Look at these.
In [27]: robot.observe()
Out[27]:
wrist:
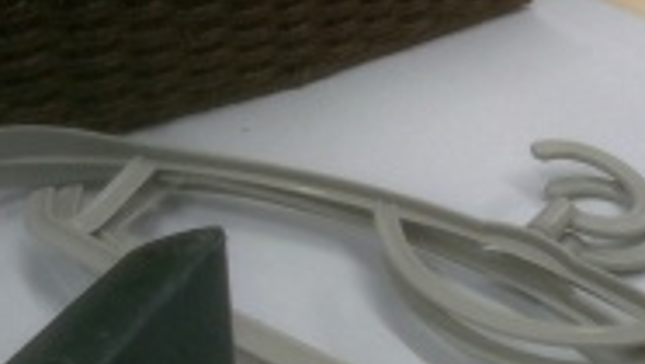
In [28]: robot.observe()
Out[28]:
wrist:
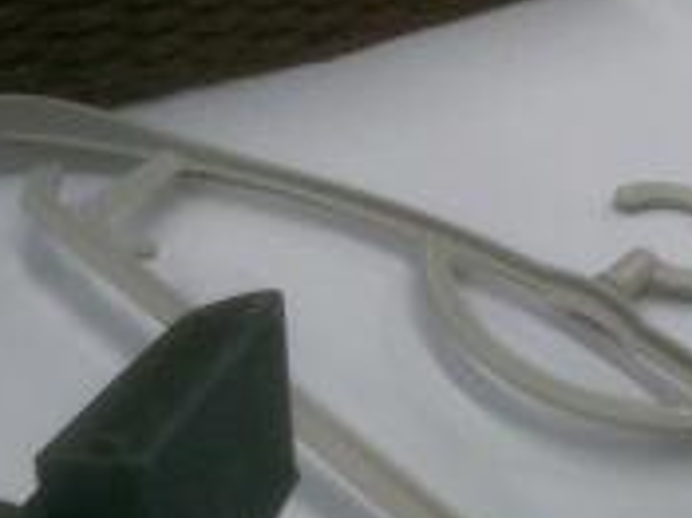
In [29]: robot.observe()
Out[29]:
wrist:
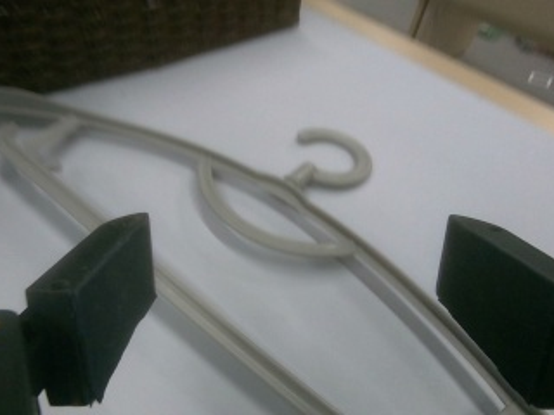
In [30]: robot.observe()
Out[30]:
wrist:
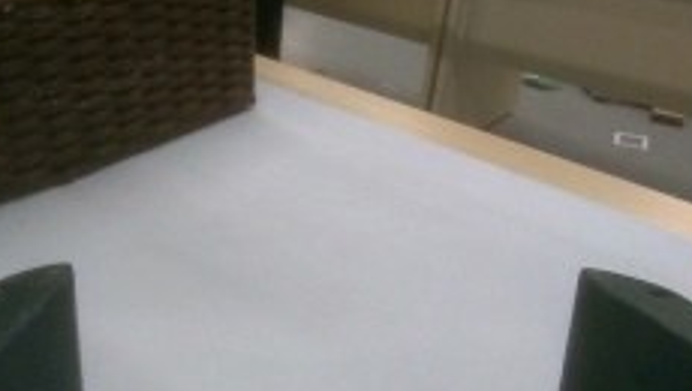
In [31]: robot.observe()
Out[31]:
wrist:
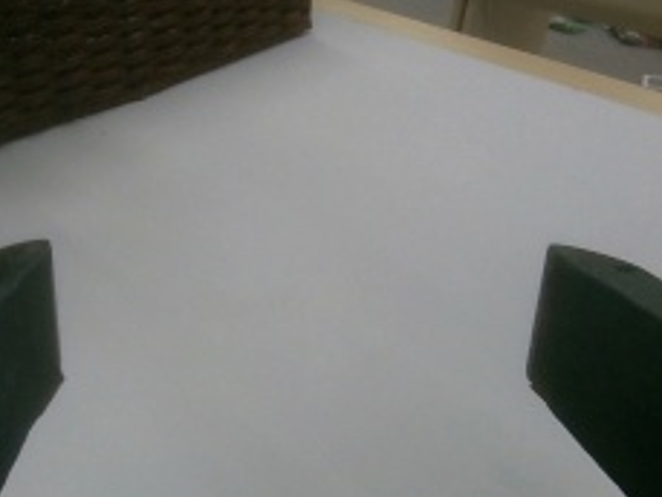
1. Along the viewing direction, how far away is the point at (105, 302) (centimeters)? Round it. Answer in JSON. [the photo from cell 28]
{"estimate_cm": 29}
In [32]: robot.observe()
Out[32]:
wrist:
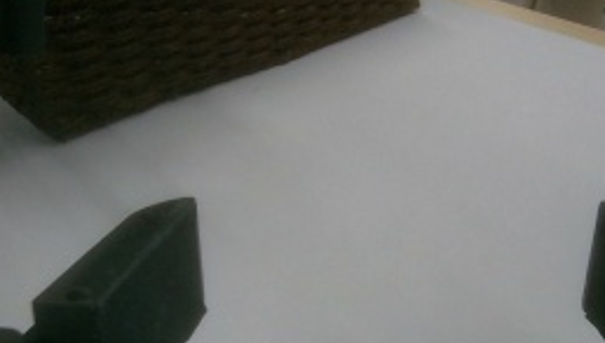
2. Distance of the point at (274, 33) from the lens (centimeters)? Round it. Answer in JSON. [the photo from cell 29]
{"estimate_cm": 42}
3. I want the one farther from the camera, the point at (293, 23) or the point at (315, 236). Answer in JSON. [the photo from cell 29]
{"estimate": "point at (293, 23)"}
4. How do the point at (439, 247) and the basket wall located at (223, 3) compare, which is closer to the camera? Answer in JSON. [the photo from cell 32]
{"estimate": "point at (439, 247)"}
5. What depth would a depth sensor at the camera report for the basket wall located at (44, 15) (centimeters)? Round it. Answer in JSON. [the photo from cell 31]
{"estimate_cm": 34}
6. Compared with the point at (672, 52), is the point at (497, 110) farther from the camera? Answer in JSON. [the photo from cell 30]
{"estimate": true}
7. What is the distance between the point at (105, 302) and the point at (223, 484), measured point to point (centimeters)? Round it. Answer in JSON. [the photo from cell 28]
{"estimate_cm": 22}
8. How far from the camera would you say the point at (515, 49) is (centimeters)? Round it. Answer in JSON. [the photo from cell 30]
{"estimate_cm": 176}
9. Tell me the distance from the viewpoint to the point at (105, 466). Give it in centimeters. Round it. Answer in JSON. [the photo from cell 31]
{"estimate_cm": 20}
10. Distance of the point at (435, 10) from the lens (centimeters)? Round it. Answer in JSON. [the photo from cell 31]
{"estimate_cm": 240}
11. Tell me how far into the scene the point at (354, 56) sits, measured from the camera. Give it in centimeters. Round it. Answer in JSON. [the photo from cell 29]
{"estimate_cm": 40}
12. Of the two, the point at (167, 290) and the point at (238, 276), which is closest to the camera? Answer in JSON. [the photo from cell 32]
{"estimate": "point at (167, 290)"}
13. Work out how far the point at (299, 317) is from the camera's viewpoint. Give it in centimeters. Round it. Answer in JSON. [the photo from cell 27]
{"estimate_cm": 28}
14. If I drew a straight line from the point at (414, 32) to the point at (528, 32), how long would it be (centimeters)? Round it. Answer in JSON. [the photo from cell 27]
{"estimate_cm": 8}
